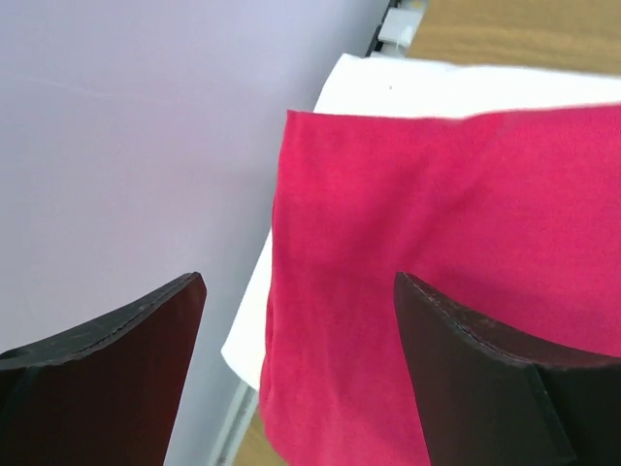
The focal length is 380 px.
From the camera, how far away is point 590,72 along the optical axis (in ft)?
0.55

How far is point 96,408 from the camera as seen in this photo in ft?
0.25

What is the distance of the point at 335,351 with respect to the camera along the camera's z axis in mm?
202

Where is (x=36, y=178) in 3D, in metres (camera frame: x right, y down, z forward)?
(-0.129, -0.028, 0.175)

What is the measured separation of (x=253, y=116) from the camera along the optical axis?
0.816 ft

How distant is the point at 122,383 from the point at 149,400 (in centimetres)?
1.7

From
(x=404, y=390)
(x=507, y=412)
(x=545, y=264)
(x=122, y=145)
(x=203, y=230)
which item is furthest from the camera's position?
(x=203, y=230)

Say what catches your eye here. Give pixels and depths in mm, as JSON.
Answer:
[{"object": "magenta shirt", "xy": [437, 244], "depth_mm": 172}, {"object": "cream shirt", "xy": [388, 82], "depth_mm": 208}]

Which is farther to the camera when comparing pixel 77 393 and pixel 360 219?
pixel 360 219

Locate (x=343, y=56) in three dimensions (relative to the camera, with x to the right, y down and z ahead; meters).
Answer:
(0.019, -0.113, 0.235)

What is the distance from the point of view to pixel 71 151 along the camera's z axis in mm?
181

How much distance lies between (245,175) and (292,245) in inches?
3.12

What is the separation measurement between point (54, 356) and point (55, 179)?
144 millimetres

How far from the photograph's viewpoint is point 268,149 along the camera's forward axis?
269 mm

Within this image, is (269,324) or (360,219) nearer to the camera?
(360,219)

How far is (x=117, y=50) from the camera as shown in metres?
0.18

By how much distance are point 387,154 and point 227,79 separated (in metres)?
0.11

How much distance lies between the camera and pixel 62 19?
0.16 meters
